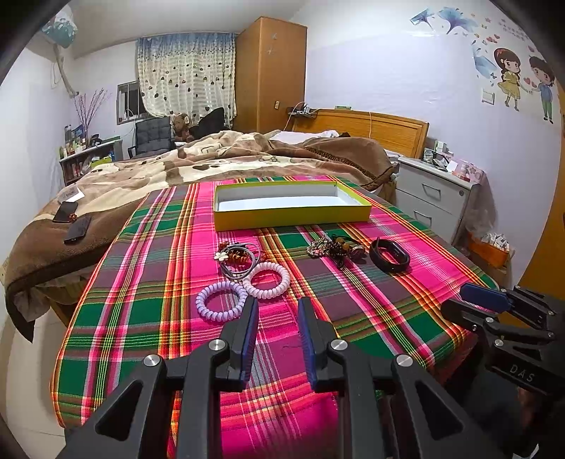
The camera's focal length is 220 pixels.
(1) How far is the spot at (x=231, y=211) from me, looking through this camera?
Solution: It's 31.7 cm away.
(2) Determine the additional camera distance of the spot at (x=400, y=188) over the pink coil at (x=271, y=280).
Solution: By about 70.2 cm.
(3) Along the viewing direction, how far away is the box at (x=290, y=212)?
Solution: The box at (x=290, y=212) sits about 34.2 cm away.
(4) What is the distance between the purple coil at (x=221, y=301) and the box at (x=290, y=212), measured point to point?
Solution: About 18.7 cm.
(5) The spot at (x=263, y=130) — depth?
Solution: Around 200.5 cm.
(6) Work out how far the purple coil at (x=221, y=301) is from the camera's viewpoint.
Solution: I'd say 21.1 cm.
